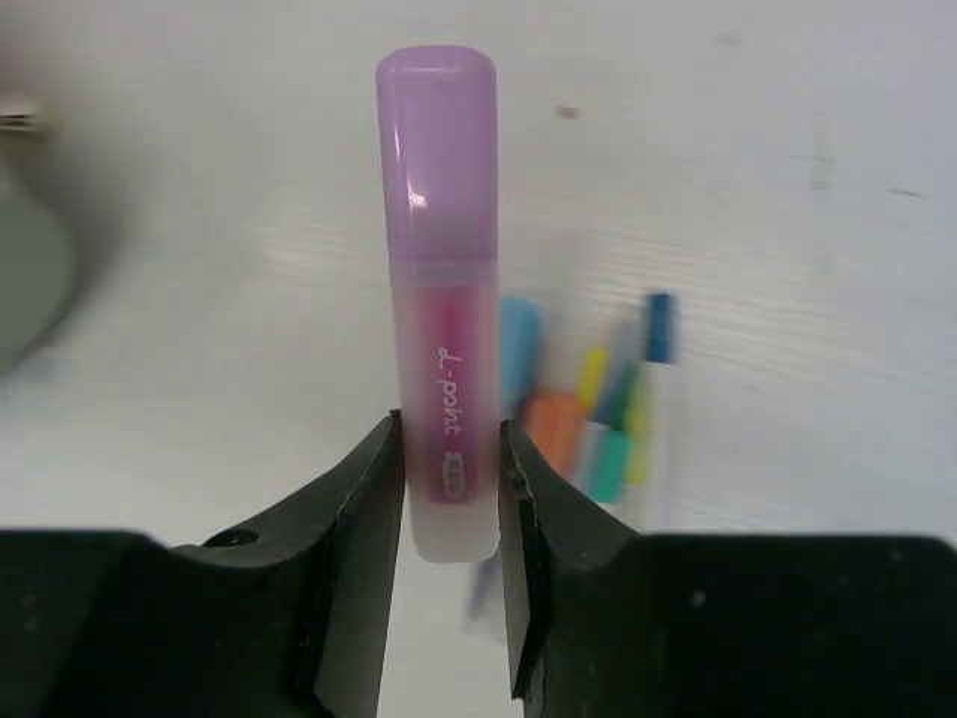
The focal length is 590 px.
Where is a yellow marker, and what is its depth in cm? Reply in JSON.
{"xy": [595, 359], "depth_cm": 26.8}
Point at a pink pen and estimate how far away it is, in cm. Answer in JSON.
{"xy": [437, 90], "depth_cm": 11.9}
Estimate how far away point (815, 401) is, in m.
0.247
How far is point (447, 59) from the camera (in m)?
0.118
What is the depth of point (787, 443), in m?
0.251
